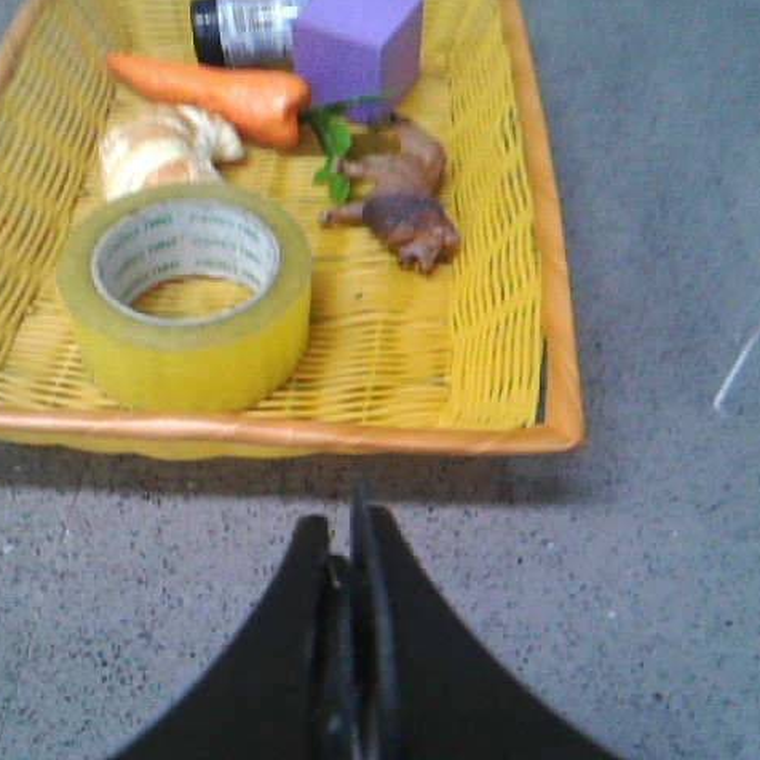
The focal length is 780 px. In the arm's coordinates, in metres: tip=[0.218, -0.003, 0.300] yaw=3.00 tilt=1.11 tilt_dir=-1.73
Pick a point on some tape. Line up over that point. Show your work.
Tape: pixel (221, 361)
Spot straight below the gripper: below the picture
Gap right in the picture: about -0.048 m
Gap up in the picture: about 0.165 m
Picture right, in the arm's axes = (cos(yaw), sin(yaw)) = (cos(3.00), sin(3.00)) = (-0.990, 0.141)
Picture up, in the arm's axes = (-sin(yaw), cos(yaw)) = (-0.141, -0.990)
Move = gap right * picture right + gap up * picture up = -0.048 * (-0.990, 0.141) + 0.165 * (-0.141, -0.990) = (0.024, -0.170) m
Goal = tip + move = (0.218, -0.003) + (0.024, -0.170) = (0.242, -0.173) m
Distance to move = sqrt(0.024^2 + (-0.170)^2) = 0.172 m
Lined up already (within 0.02 m)? 0.172 >= 0.02, so no
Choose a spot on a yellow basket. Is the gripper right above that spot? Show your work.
Yellow basket: pixel (452, 361)
Spot straight below the gripper: below the picture
Gap right in the picture: about 0.056 m
Gap up in the picture: about 0.200 m
Picture right, in the arm's axes = (cos(yaw), sin(yaw)) = (cos(3.00), sin(3.00)) = (-0.990, 0.141)
Picture up, in the arm's axes = (-sin(yaw), cos(yaw)) = (-0.141, -0.990)
Move = gap right * picture right + gap up * picture up = 0.056 * (-0.990, 0.141) + 0.200 * (-0.141, -0.990) = (-0.084, -0.190) m
Goal = tip + move = (0.218, -0.003) + (-0.084, -0.190) = (0.134, -0.193) m
Distance to move = sqrt((-0.084)^2 + (-0.190)^2) = 0.208 m
Lined up (within 0.02 m)? 0.208 >= 0.02, so no
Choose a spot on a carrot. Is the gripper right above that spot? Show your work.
Carrot: pixel (261, 101)
Spot straight below the gripper: below the picture
Gap right in the picture: about -0.041 m
Gap up in the picture: about 0.368 m
Picture right, in the arm's axes = (cos(yaw), sin(yaw)) = (cos(3.00), sin(3.00)) = (-0.990, 0.141)
Picture up, in the arm's axes = (-sin(yaw), cos(yaw)) = (-0.141, -0.990)
Move = gap right * picture right + gap up * picture up = -0.041 * (-0.990, 0.141) + 0.368 * (-0.141, -0.990) = (-0.011, -0.370) m
Goal = tip + move = (0.218, -0.003) + (-0.011, -0.370) = (0.207, -0.373) m
Distance to move = sqrt((-0.011)^2 + (-0.370)^2) = 0.370 m
Lined up (within 0.02 m)? 0.370 >= 0.02, so no
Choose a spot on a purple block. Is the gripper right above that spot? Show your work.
Purple block: pixel (356, 40)
Spot straight below the gripper: below the picture
Gap right in the picture: about 0.014 m
Gap up in the picture: about 0.388 m
Picture right, in the arm's axes = (cos(yaw), sin(yaw)) = (cos(3.00), sin(3.00)) = (-0.990, 0.141)
Picture up, in the arm's axes = (-sin(yaw), cos(yaw)) = (-0.141, -0.990)
Move = gap right * picture right + gap up * picture up = 0.014 * (-0.990, 0.141) + 0.388 * (-0.141, -0.990) = (-0.069, -0.382) m
Goal = tip + move = (0.218, -0.003) + (-0.069, -0.382) = (0.149, -0.385) m
Distance to move = sqrt((-0.069)^2 + (-0.382)^2) = 0.388 m
Lined up (within 0.02 m)? 0.388 >= 0.02, so no
